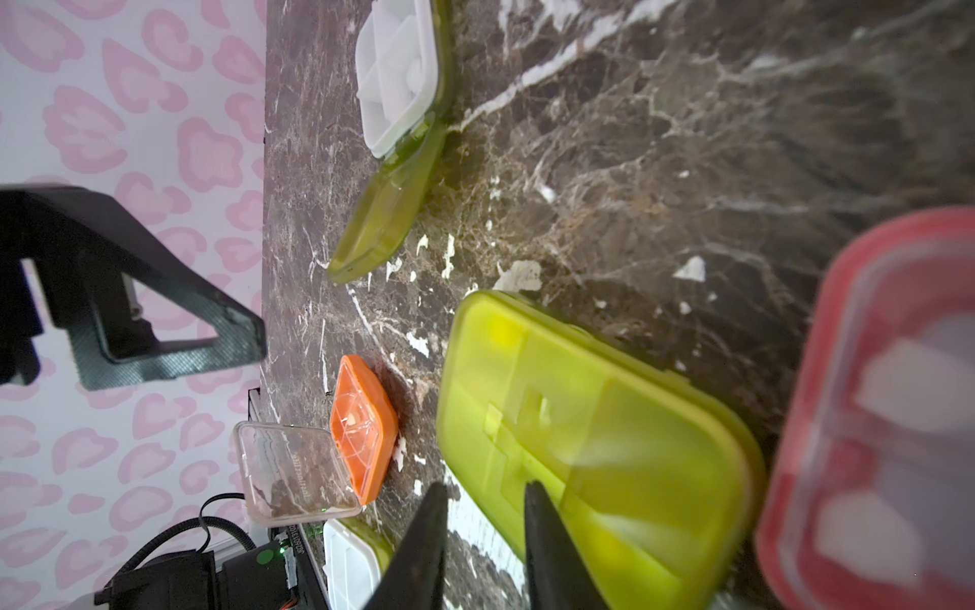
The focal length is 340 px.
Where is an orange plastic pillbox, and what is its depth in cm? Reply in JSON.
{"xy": [363, 422], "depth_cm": 21.2}
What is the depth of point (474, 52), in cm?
14.7
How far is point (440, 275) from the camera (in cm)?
17.0
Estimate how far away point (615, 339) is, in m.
0.104
